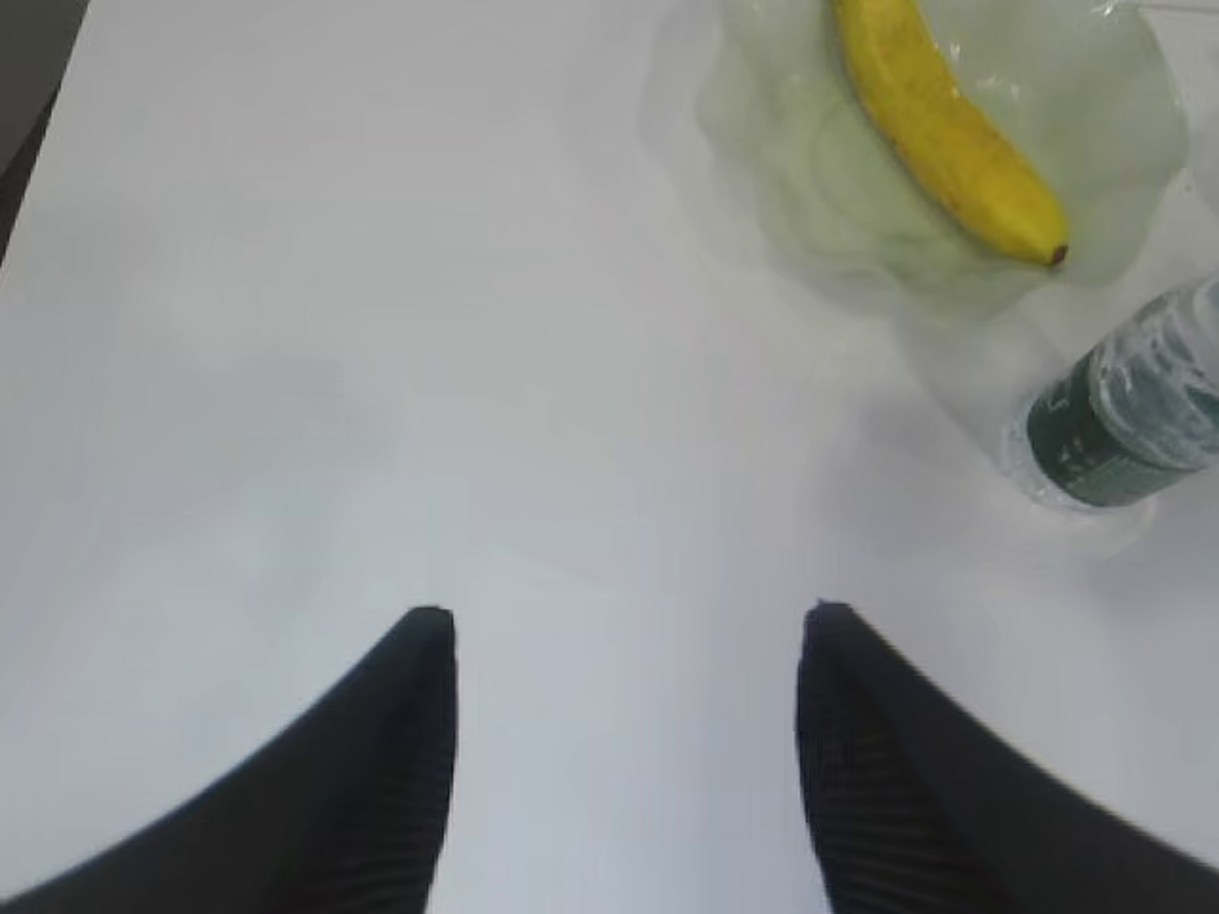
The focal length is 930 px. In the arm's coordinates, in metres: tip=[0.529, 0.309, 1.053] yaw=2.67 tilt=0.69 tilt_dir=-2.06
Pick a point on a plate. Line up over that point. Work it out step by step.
Plate: pixel (1124, 115)
Spot straight below the gripper: (602, 721)
Gap right in the image ≈ 0.236 m
Gap up in the image ≈ 0.270 m
Image right, in the arm's axes = (cos(yaw), sin(yaw)) = (cos(2.67), sin(2.67)) = (-0.891, 0.454)
Image up, in the arm's axes = (-sin(yaw), cos(yaw)) = (-0.454, -0.891)
Move = gap right × image right + gap up × image up = 0.236 × (-0.891, 0.454) + 0.270 × (-0.454, -0.891) = (-0.333, -0.133) m
Target = tip + move = (0.529, 0.309) + (-0.333, -0.133) = (0.196, 0.176) m
Distance to move = √((-0.333)² + (-0.133)²) = 0.359 m
Lined up already (within 0.02 m)? 0.359 ≥ 0.02, so no
